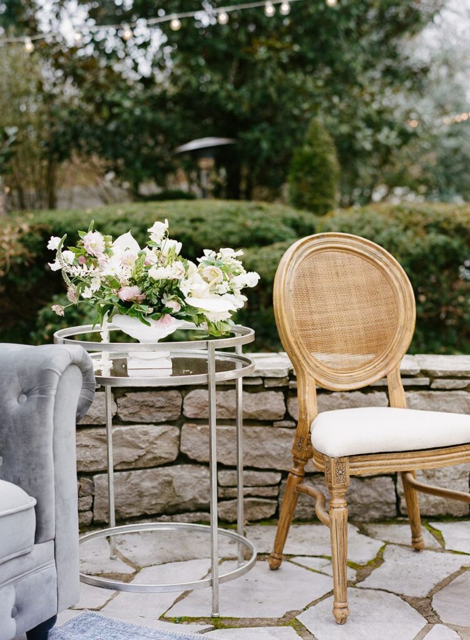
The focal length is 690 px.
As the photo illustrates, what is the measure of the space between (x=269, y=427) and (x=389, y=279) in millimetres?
696

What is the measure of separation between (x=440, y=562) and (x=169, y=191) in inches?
210

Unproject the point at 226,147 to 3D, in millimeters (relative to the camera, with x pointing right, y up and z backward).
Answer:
(-89, 1901, -7547)

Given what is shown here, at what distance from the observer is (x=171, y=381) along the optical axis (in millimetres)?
1783

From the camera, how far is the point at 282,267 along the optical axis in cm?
212

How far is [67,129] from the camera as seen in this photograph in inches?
292

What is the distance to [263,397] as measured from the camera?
2514 mm

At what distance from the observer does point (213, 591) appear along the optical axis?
74.8 inches

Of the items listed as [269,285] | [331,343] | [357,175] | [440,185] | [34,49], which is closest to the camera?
[331,343]

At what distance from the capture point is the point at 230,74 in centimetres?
750

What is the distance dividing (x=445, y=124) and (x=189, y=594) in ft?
28.9

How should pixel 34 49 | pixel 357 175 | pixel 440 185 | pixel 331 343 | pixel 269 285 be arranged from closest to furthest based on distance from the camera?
pixel 331 343
pixel 269 285
pixel 34 49
pixel 357 175
pixel 440 185

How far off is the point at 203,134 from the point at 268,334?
181 inches

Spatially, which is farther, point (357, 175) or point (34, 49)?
point (357, 175)

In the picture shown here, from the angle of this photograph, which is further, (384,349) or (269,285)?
(269,285)

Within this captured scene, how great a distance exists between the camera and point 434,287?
3.86m

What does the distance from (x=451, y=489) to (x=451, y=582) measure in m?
0.56

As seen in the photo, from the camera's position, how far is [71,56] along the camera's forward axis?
7.10 m

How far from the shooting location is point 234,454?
254cm

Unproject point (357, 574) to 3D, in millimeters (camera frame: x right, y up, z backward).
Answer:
(382, -795, -2148)

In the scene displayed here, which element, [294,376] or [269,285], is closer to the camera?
[294,376]

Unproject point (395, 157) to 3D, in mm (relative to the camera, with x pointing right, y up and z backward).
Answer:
(2073, 2110, -8891)

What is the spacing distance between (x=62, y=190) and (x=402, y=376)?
702 centimetres
